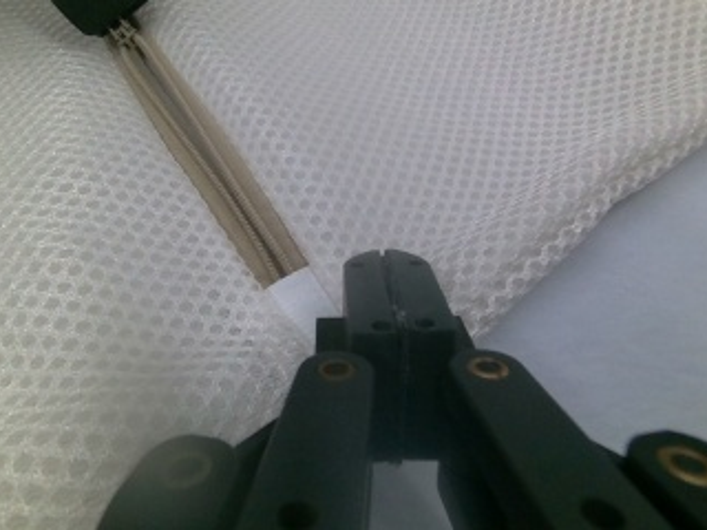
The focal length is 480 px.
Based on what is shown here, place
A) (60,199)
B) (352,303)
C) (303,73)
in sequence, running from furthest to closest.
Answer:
(303,73), (60,199), (352,303)

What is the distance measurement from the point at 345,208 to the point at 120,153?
0.07 m

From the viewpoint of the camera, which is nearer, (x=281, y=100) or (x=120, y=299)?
(x=120, y=299)

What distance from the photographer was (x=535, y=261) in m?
0.10

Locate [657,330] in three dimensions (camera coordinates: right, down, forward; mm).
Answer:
(79, 17, 127)

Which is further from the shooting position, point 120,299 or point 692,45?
point 692,45

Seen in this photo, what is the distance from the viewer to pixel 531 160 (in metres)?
0.12

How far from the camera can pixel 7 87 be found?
0.519ft

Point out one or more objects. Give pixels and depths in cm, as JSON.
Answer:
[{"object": "metal slider", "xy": [122, 32], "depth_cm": 18.0}]

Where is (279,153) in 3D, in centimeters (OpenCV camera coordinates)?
(-1.9, -2.9, 12.4)

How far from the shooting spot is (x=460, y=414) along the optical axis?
0.06m

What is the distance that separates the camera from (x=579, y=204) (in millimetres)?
108

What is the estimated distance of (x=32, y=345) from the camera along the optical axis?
0.303 feet

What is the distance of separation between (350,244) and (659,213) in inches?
3.89

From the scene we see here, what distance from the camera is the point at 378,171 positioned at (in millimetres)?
121

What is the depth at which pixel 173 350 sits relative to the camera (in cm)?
9.5

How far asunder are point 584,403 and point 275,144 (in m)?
0.10

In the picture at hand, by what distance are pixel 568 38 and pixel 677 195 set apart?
6.4 cm
